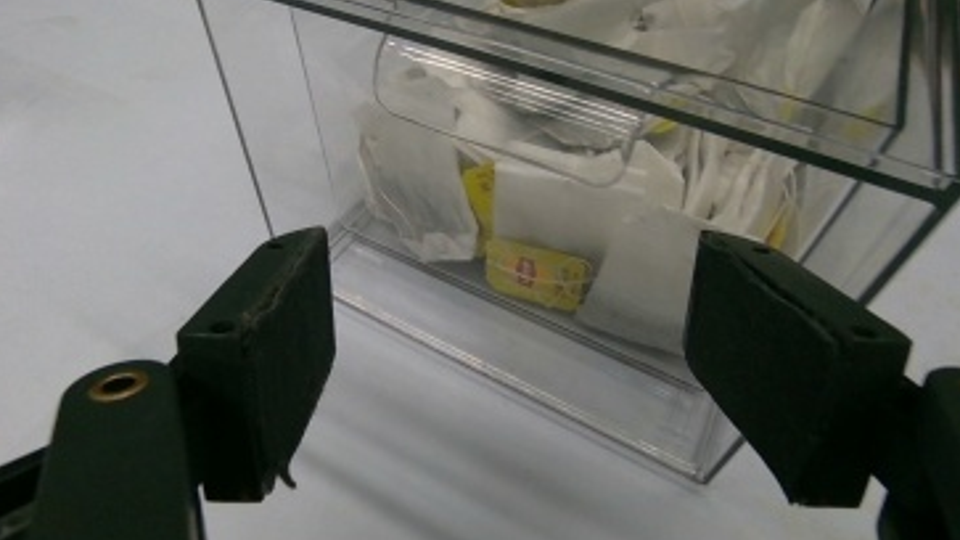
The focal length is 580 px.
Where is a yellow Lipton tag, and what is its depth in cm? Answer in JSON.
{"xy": [543, 276], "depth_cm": 18.0}
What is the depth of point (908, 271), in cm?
22.0
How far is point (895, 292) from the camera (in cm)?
21.2
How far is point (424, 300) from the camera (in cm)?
20.7
